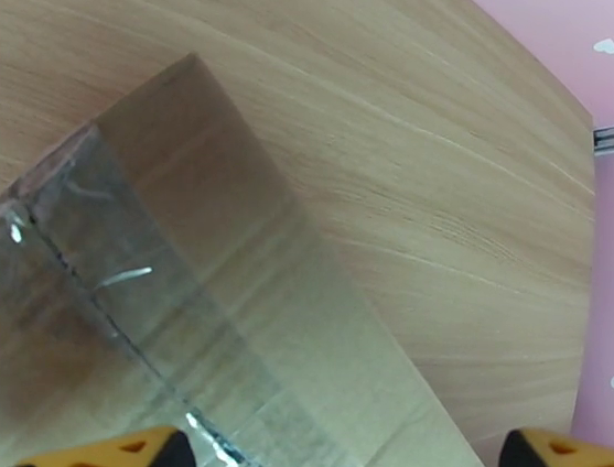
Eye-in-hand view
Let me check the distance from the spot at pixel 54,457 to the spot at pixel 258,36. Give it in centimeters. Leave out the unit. 31.7
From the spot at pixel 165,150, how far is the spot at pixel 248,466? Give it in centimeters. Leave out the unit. 9.7
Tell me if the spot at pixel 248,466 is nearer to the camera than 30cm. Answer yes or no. yes
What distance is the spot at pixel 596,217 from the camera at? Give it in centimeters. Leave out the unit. 70.3
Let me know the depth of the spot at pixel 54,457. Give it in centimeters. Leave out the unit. 7.0
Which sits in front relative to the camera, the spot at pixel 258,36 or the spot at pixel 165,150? spot at pixel 165,150
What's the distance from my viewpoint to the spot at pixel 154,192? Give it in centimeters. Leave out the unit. 12.1
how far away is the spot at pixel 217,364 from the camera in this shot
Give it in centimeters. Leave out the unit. 12.8
